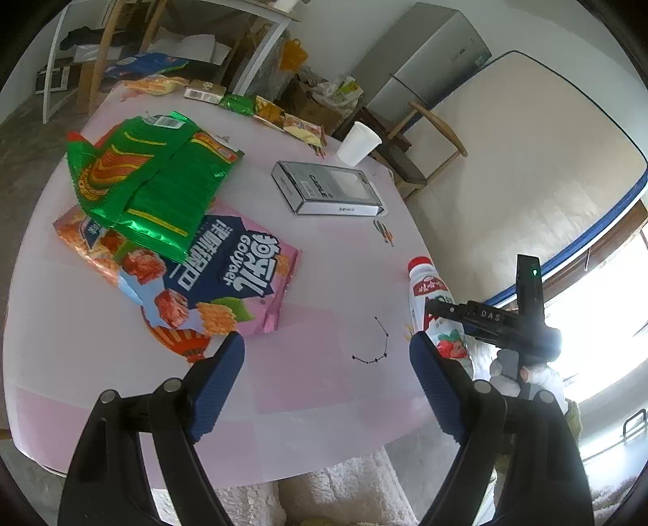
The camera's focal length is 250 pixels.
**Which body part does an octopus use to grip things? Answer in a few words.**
Its suckered arms

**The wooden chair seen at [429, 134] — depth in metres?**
1.503 m or so.

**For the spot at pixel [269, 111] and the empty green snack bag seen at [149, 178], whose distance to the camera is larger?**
The spot at pixel [269, 111] is more distant.

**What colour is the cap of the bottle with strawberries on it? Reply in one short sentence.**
The cap is red.

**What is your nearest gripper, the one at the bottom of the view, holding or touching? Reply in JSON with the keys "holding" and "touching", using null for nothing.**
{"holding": null, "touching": null}

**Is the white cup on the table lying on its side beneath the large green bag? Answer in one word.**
No

